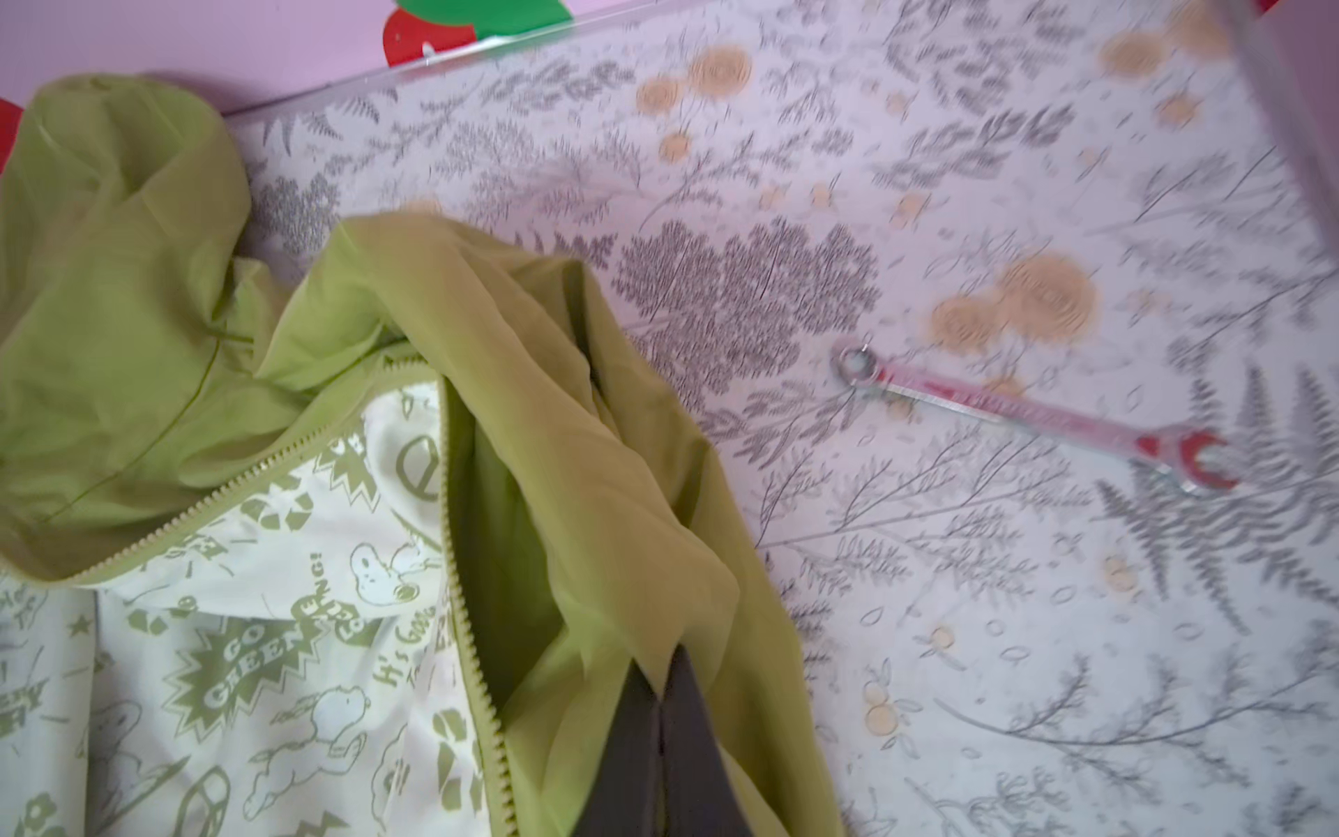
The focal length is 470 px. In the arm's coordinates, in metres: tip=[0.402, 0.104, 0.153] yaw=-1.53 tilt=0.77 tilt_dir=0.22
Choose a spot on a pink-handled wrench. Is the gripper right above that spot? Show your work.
Pink-handled wrench: pixel (1169, 448)
Going straight down, the gripper lands at: (706, 607)
Error right in the picture ≈ 0.209 m
Error up in the picture ≈ 0.063 m
Picture right, in the arm's axes = (cos(yaw), sin(yaw)) = (cos(-1.53), sin(-1.53)) = (0.041, -0.999)
Picture up, in the arm's axes = (-sin(yaw), cos(yaw)) = (0.999, 0.041)
Move = error right · picture right + error up · picture up = 0.209 · (0.041, -0.999) + 0.063 · (0.999, 0.041) = (0.072, -0.206) m
Goal = tip + move = (0.402, 0.104) + (0.072, -0.206) = (0.474, -0.102) m
Length of the move = √(0.072² + (-0.206)²) = 0.218 m
Lined up (within 0.02 m)? 0.218 ≥ 0.02, so no
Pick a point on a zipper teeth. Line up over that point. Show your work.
Zipper teeth: pixel (276, 457)
Going straight down, the gripper lands at: (706, 607)
Error right in the picture ≈ -0.181 m
Error up in the picture ≈ 0.062 m
Picture right, in the arm's axes = (cos(yaw), sin(yaw)) = (cos(-1.53), sin(-1.53)) = (0.041, -0.999)
Picture up, in the arm's axes = (-sin(yaw), cos(yaw)) = (0.999, 0.041)
Move = error right · picture right + error up · picture up = -0.181 · (0.041, -0.999) + 0.062 · (0.999, 0.041) = (0.055, 0.183) m
Goal = tip + move = (0.402, 0.104) + (0.055, 0.183) = (0.457, 0.287) m
Length of the move = √(0.055² + 0.183²) = 0.191 m
Lined up to begin with (within 0.02 m)? 0.191 ≥ 0.02, so no
